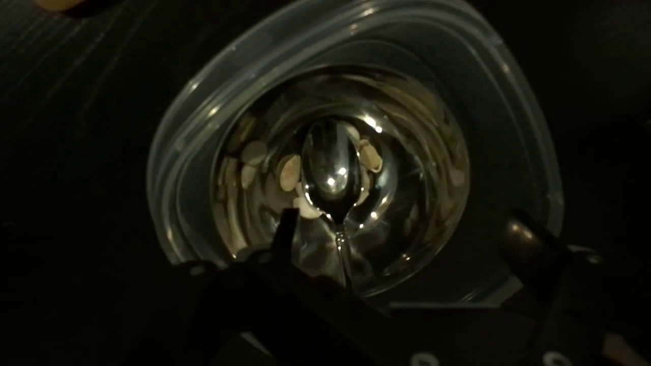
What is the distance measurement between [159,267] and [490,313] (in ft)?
0.729

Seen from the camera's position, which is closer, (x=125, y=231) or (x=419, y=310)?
(x=419, y=310)

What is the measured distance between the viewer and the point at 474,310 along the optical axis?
0.312 ft

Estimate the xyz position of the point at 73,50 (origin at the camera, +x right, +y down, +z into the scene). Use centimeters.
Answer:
(-13.0, -6.9, 19.1)

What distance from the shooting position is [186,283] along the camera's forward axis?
4.02 inches

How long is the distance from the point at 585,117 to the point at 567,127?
0.040ft

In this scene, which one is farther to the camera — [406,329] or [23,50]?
[23,50]

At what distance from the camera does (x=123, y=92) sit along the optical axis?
0.665ft

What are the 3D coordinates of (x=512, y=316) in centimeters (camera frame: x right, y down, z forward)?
(4.6, 3.3, 9.3)

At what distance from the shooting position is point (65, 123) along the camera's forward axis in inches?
8.08

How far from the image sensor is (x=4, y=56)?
18.8 centimetres

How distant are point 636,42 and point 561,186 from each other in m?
0.099

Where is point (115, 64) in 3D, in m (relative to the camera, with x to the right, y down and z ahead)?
(-0.112, -0.063, 0.196)

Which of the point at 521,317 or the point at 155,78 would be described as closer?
the point at 521,317

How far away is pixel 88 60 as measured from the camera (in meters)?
0.194

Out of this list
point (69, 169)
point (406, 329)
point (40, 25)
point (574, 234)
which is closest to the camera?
point (406, 329)

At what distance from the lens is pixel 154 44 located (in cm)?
19.4

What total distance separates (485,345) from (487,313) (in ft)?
0.041

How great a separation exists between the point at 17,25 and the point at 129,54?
51 mm

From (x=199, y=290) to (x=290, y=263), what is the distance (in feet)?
0.092

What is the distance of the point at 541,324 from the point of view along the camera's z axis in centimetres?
7.8

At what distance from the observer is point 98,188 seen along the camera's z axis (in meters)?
0.224

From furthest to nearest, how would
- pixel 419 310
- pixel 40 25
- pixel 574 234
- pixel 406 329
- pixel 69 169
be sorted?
pixel 574 234
pixel 69 169
pixel 40 25
pixel 419 310
pixel 406 329
